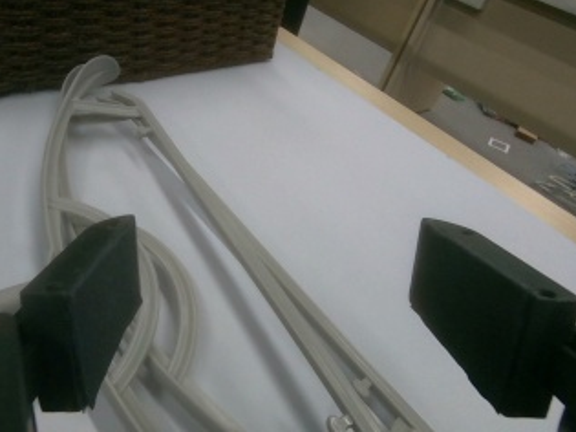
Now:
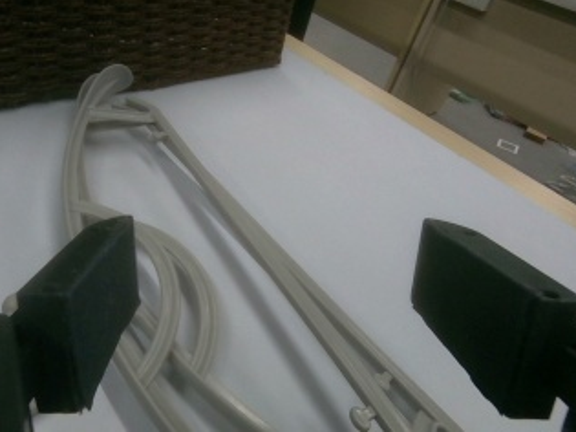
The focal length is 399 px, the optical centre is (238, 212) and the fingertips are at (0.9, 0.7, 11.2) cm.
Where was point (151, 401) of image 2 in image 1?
[125, 408]
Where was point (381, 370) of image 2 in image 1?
[361, 376]
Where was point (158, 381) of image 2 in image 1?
[133, 386]
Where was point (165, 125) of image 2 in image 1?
[151, 120]
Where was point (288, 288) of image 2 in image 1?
[268, 290]
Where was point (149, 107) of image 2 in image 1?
[135, 100]
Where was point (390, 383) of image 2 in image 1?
[369, 389]
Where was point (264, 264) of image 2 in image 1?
[246, 265]
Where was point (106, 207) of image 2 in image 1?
[87, 205]
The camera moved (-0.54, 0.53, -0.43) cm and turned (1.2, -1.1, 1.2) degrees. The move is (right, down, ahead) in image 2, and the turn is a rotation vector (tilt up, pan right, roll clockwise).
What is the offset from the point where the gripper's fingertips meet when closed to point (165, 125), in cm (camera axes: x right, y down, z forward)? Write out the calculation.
Match in image 1: (151, 120)
Lens distortion: small
With the camera's turn undone = (151, 120) rotated by (-1.2, 1.1, -1.2) degrees = (158, 131)
Shift in x = 158 - 165 = -7 px, too small to triangulate
Estimated depth ≈ 32.6 cm
Right of the camera = (x - centre x) × depth / focal length = (165 - 238) × 32.6 / 399 = -6.0 cm
Down from the camera = (y - centre y) × depth / focal length = (125 - 212) × 32.6 / 399 = -7.1 cm
Offset = (right, down, depth) - fingertips = (-6.0, -7.1, 32.6) - (0.9, 0.7, 11.2) = (-6.9, -7.8, 21.4) cm
If I closed now, would that point be between the fingertips? no
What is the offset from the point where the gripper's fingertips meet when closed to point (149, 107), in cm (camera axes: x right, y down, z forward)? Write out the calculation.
Match in image 1: (135, 100)
Lens distortion: small
With the camera's turn undone = (135, 100) rotated by (-1.2, 1.1, -1.2) degrees = (141, 112)
Shift in x = 141 - 149 = -8 px, too small to triangulate
Estimated depth ≈ 33.7 cm
Right of the camera = (x - centre x) × depth / focal length = (149 - 238) × 33.7 / 399 = -7.5 cm
Down from the camera = (y - centre y) × depth / focal length = (107 - 212) × 33.7 / 399 = -8.9 cm
Offset = (right, down, depth) - fingertips = (-7.5, -8.9, 33.7) - (0.9, 0.7, 11.2) = (-8.4, -9.6, 22.5) cm
If I closed now, would that point be between the fingertips? no
